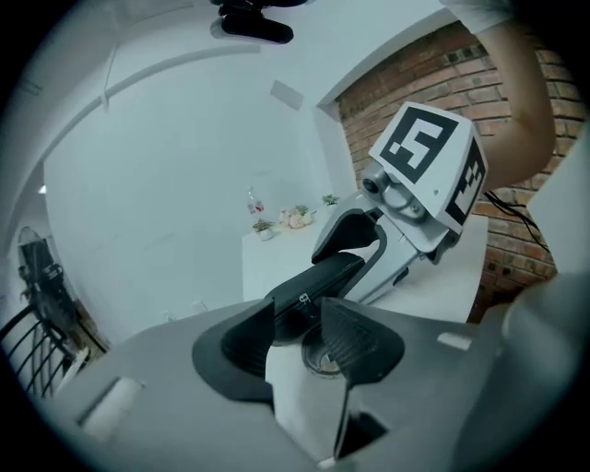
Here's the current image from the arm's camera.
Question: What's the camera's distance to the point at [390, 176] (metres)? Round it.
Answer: 0.10 m.

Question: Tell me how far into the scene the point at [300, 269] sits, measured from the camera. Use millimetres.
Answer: 290 mm.

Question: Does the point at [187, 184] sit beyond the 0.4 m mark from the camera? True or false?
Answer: True.

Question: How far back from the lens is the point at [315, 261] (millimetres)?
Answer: 186 mm.

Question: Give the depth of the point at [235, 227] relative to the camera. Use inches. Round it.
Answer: 31 in.

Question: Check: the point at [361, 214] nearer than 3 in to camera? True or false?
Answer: False.

